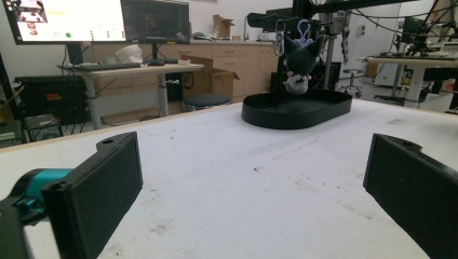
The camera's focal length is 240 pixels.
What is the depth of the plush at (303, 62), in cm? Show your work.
Real size ~ 10.9 cm
Opposite edges: (303, 93), (304, 42)
Size in the image = sqrt((304 - 303)**2 + (93 - 42)**2) = 51 px
Depth = focal length * real size / size in the image = 240 * 10.9 / 51 = 51.3 cm
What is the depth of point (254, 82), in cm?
335.2
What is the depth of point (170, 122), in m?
0.44
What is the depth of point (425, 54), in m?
1.85
